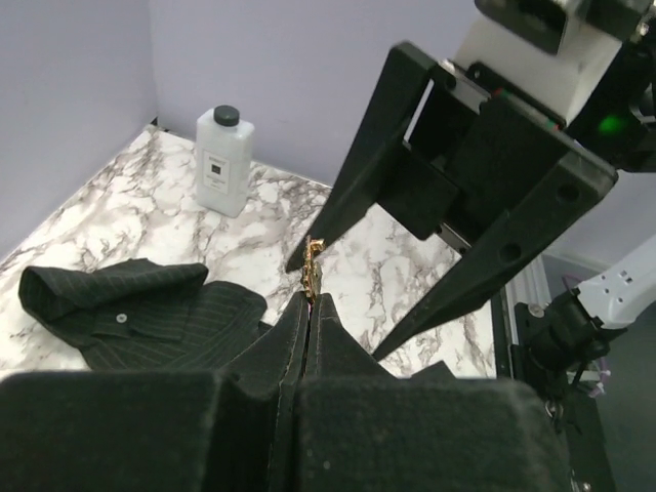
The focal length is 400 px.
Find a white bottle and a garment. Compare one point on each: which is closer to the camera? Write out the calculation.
White bottle: pixel (223, 137), depth ~ 56.5 cm
Garment: pixel (135, 313), depth ~ 51.1 cm
Depths: 51.1 < 56.5
Closer: garment
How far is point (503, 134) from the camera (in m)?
0.172
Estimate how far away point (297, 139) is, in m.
0.797
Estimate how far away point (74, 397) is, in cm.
3.3
